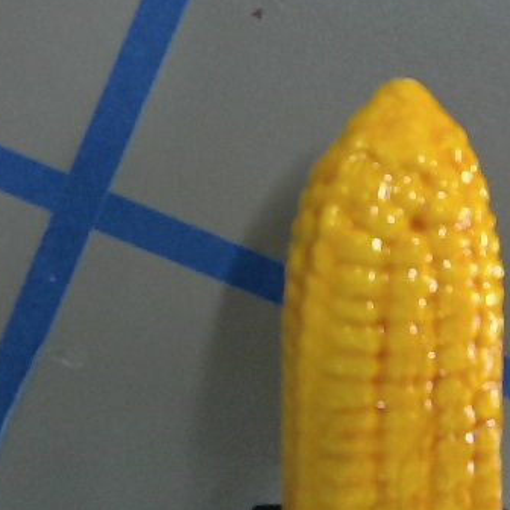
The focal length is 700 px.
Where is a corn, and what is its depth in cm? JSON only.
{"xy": [393, 298], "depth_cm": 12.2}
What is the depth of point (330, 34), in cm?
16.3
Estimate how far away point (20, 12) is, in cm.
16.1
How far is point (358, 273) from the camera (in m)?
0.123
